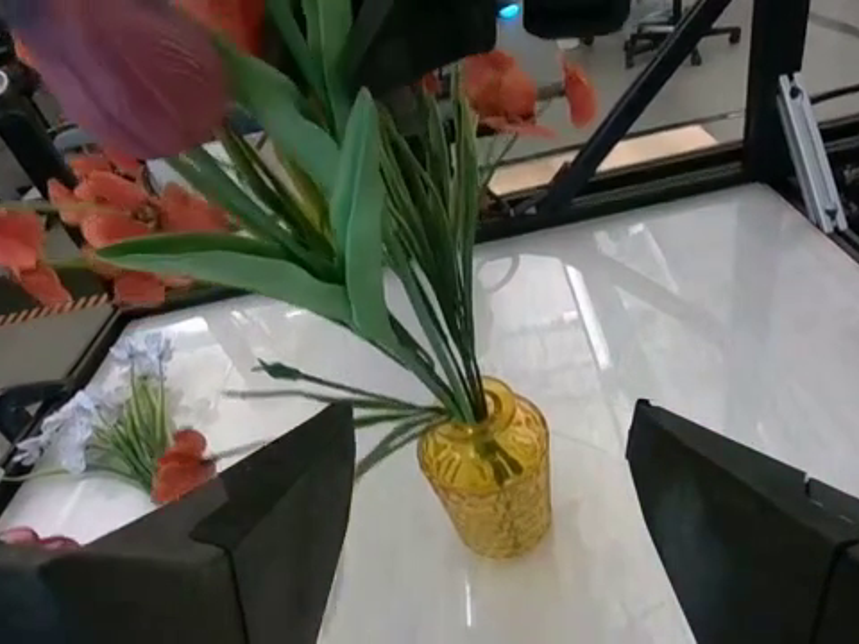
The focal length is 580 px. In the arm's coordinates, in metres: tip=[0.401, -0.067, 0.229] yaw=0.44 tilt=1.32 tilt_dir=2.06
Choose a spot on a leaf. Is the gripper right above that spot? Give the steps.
Leaf: at (228, 260)
Spot straight below the gripper: below the image
Error right in the image ≈ -0.068 m
Error up in the image ≈ 0.064 m
Image right, in the arm's axes = (cos(yaw), sin(yaw)) = (cos(0.44), sin(0.44)) = (0.905, 0.426)
Image up, in the arm's axes = (-sin(yaw), cos(yaw)) = (-0.426, 0.905)
Move = error right × image right + error up × image up = -0.068 × (0.905, 0.426) + 0.064 × (-0.426, 0.905) = (-0.089, 0.029) m
New position = tip + move = (0.401, -0.067) + (-0.089, 0.029) = (0.312, -0.038) m
Distance to move = √((-0.089)² + 0.029²) = 0.094 m
Lined up (within 0.02 m)? 0.094 ≥ 0.02, so no
